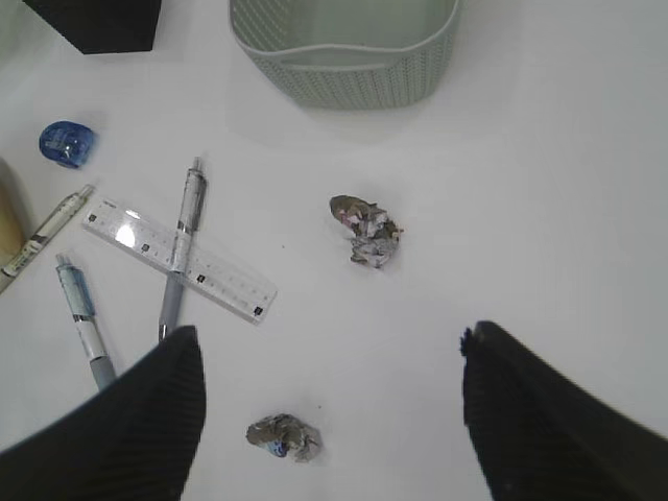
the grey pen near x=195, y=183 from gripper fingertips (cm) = 31.1
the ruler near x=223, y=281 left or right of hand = left
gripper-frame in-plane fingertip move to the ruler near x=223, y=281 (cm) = left by 7.6 and down by 11.9
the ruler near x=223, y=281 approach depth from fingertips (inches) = 9.2
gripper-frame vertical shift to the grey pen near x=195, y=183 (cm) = down by 6.0
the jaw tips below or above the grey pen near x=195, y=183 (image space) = below
